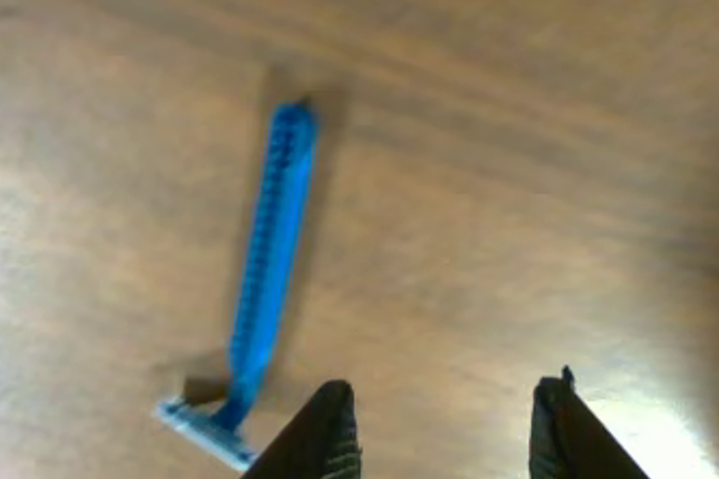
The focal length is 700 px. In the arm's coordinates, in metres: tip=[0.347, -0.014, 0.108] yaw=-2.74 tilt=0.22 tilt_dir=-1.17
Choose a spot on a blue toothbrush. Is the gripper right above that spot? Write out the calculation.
Blue toothbrush: pixel (288, 169)
Where the gripper would land: (446, 189)
Error right in the image: about -0.046 m
Error up in the image: about 0.007 m
Image right, in the arm's axes = (cos(yaw), sin(yaw)) = (cos(-2.74), sin(-2.74)) = (-0.920, -0.391)
Image up, in the arm's axes = (-sin(yaw), cos(yaw)) = (0.391, -0.920)
Move = error right * image right + error up * image up = -0.046 * (-0.920, -0.391) + 0.007 * (0.391, -0.920) = (0.045, 0.012) m
Goal = tip + move = (0.347, -0.014) + (0.045, 0.012) = (0.392, -0.002) m
Distance to move = sqrt(0.045^2 + 0.012^2) = 0.047 m
Lined up (within 0.02 m)? 0.047 >= 0.02, so no
